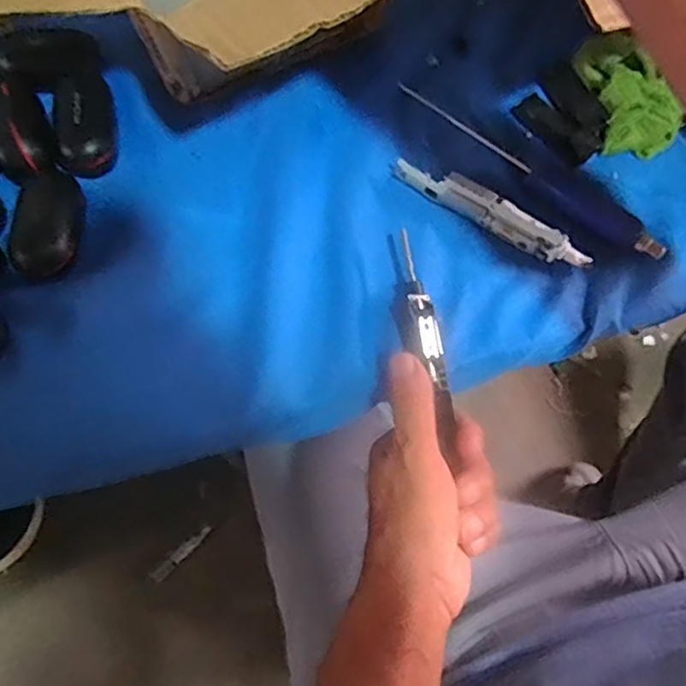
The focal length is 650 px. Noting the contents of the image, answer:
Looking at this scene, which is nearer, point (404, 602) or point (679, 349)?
point (404, 602)

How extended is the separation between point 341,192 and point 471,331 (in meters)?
0.120

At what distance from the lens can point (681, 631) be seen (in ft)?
1.168

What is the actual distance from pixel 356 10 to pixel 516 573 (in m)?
0.347

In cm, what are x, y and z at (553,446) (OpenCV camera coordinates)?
(32.2, 15.9, 99.8)

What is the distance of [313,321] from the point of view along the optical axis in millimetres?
381

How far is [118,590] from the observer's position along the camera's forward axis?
91.2 centimetres

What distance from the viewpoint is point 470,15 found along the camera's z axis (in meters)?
0.459

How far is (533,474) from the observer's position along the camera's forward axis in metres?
0.969

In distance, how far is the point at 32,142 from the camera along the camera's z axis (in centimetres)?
39.2

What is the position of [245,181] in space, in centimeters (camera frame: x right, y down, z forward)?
(-6.1, -10.2, 41.2)

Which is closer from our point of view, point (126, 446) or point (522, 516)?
point (126, 446)

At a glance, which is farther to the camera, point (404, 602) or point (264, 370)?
point (264, 370)

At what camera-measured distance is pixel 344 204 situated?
0.406 meters

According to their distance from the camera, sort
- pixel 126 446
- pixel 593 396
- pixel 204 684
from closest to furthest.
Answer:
pixel 126 446, pixel 204 684, pixel 593 396

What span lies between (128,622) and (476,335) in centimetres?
75.2

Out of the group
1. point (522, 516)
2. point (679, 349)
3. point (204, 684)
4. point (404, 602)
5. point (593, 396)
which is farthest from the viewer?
point (593, 396)

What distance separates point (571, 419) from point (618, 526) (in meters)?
0.603

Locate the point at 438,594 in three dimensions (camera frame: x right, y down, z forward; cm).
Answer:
(4.5, 12.0, 31.1)

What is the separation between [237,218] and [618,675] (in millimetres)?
331

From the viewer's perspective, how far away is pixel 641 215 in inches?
15.79

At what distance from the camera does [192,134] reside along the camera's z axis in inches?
16.64

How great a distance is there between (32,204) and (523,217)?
28.5 cm
